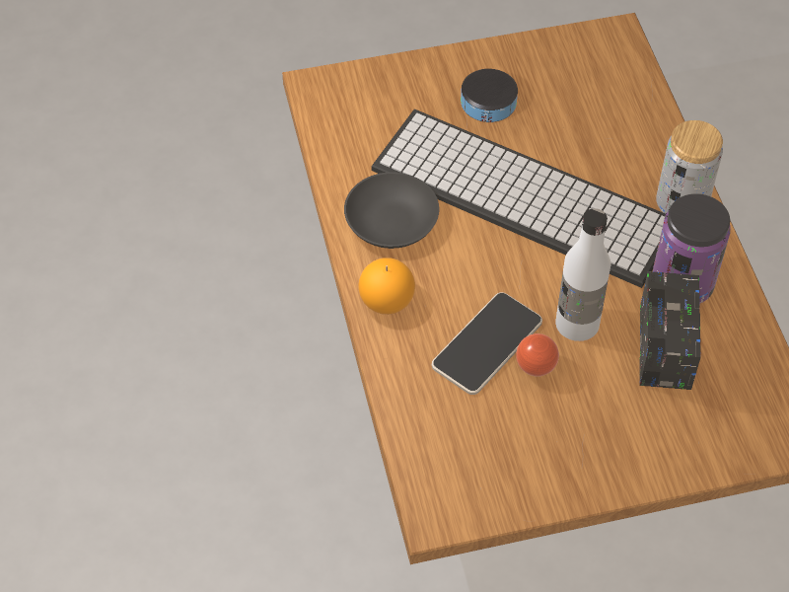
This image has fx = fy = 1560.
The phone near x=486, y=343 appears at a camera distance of 2.11 meters.
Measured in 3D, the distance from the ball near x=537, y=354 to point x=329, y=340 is 0.93 meters.
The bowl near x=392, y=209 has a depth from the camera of 2.25 meters.
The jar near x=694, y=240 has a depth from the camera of 2.04 meters.
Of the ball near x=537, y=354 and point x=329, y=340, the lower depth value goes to the ball near x=537, y=354.
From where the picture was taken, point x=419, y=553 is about 1.94 meters away.
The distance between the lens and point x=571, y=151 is 2.32 meters.
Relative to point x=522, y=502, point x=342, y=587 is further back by 0.66 meters.
